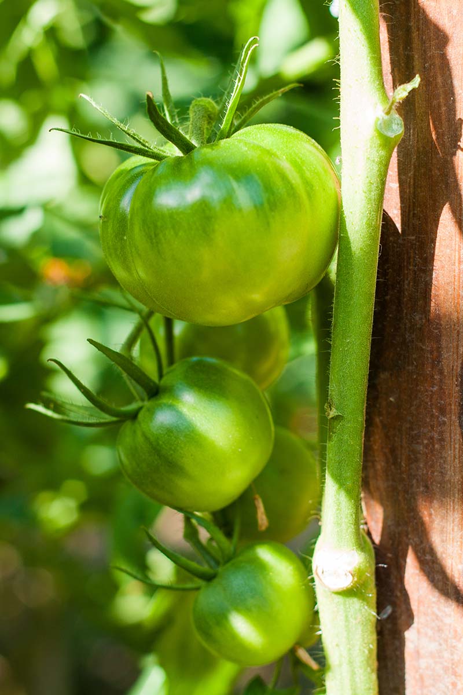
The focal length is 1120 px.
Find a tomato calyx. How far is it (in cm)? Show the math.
Pixel: (201, 115)
Endpoints: (51, 130), (298, 84)
Span in pixels = sqrt((298 - 51)^2 + (130 - 84)^2) = 251 px
True span ≈ 8.6 cm
Depth = focal length * true span / span in pixels = 1120 * 8.6 / 251 = 38.4 cm
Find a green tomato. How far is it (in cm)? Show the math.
Pixel: (223, 226)
Endpoints: (105, 255), (338, 194)
Span in pixels = sqrt((338 - 105)^2 + (255 - 194)^2) = 241 px
True span ≈ 7.7 cm
Depth = focal length * true span / span in pixels = 1120 * 7.7 / 241 = 35.8 cm
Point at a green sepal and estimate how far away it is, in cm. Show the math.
Pixel: (114, 145)
Endpoints: (51, 128), (164, 158)
Span in pixels = sqrt((164 - 51)^2 + (158 - 128)^2) = 117 px
True span ≈ 3.8 cm
Depth = focal length * true span / span in pixels = 1120 * 3.8 / 117 = 36.4 cm
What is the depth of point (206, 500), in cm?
40.9
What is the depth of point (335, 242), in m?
0.373
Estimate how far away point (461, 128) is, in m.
0.363
